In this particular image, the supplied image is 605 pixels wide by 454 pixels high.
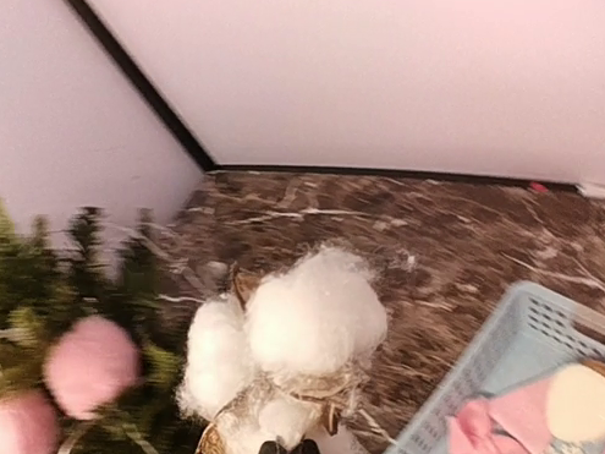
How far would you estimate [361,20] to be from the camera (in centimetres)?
49.4

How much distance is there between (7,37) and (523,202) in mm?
919

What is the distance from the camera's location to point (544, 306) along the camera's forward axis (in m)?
0.34

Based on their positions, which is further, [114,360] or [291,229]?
[291,229]

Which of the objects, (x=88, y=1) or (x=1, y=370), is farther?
(x=88, y=1)

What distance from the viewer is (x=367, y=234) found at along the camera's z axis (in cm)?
60.4

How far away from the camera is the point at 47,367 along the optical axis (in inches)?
8.09

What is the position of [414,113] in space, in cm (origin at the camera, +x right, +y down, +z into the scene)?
(16.2, -16.4, 57.6)

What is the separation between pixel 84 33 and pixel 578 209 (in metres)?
0.93

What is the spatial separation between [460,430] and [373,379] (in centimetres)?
12.9

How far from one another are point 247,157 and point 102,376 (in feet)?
2.42

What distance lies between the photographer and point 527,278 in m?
0.44

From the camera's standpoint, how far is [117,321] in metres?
0.25

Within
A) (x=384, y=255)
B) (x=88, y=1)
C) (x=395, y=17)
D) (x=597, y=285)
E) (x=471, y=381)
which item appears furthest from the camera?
(x=88, y=1)

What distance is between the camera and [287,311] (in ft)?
0.33

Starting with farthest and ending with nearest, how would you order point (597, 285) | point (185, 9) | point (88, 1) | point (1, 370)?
1. point (88, 1)
2. point (185, 9)
3. point (597, 285)
4. point (1, 370)

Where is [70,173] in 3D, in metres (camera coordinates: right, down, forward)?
(-0.465, -0.112, 0.749)

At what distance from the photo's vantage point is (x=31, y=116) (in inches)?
26.41

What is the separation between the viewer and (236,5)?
1.857 ft

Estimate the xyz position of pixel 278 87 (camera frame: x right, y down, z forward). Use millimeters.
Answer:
(-40, -234, 677)

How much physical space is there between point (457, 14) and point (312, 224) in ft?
1.27

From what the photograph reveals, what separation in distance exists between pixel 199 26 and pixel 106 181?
15.19 inches

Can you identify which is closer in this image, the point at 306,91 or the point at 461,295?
the point at 461,295
